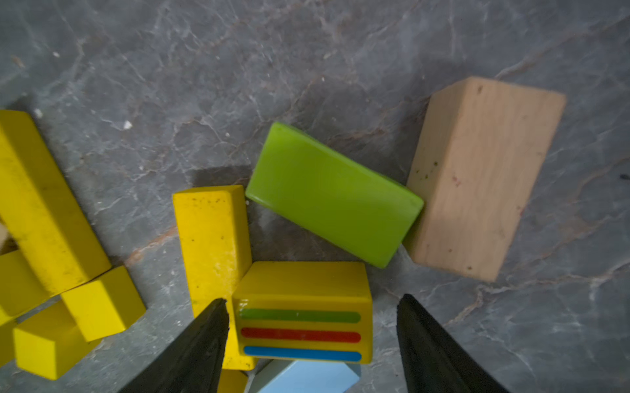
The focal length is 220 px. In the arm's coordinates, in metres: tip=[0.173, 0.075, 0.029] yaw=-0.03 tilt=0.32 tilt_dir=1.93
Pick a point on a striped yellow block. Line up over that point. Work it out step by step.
Striped yellow block: at (302, 326)
Going straight down, the gripper lands at: (311, 315)
Offset right in the image ~ -0.002 m
Offset up in the image ~ 0.003 m
Image right, in the arm's axes = (cos(yaw), sin(yaw)) = (cos(-0.03), sin(-0.03)) = (1.000, -0.030)
Image up, in the arm's axes = (-sin(yaw), cos(yaw)) = (0.030, 1.000)
Move = offset right * image right + offset up * image up = -0.002 * (1.000, -0.030) + 0.003 * (0.030, 1.000) = (-0.002, 0.003) m
New position = tip + move = (0.173, 0.075) + (-0.002, 0.003) = (0.171, 0.078) m
Length of the move = sqrt((-0.002)**2 + 0.003**2) = 0.004 m
Already lined up (within 0.02 m)? 0.004 < 0.02, so yes
